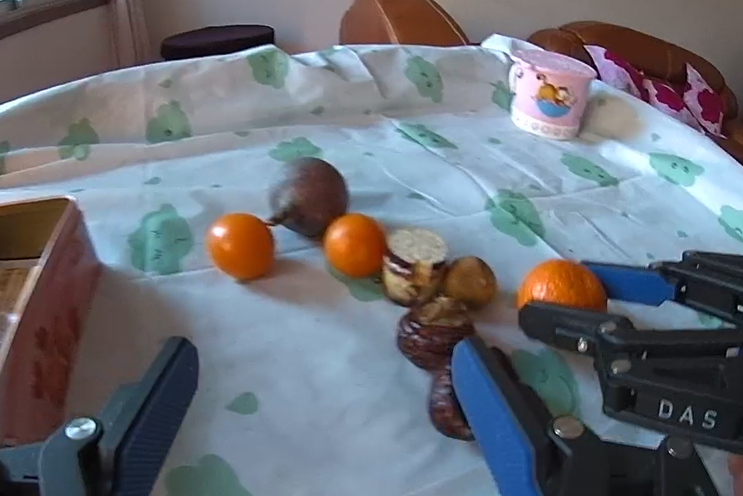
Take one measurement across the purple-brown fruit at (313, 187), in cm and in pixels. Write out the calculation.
Physical span ≈ 4.5 cm
Edges: (297, 233), (324, 160)
Apparent span = √((324 − 297)² + (233 − 160)²) = 78 px
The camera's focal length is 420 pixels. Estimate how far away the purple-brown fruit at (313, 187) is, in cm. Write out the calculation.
Depth = focal length × physical span / apparent span = 420 × 4.5 / 78 = 24.2 cm
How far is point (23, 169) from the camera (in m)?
0.311
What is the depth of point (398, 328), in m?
0.180
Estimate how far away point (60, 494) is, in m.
0.051
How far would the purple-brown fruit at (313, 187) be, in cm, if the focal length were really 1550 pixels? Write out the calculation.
Depth = focal length × physical span / apparent span = 1550 × 4.5 / 78 = 89.4 cm
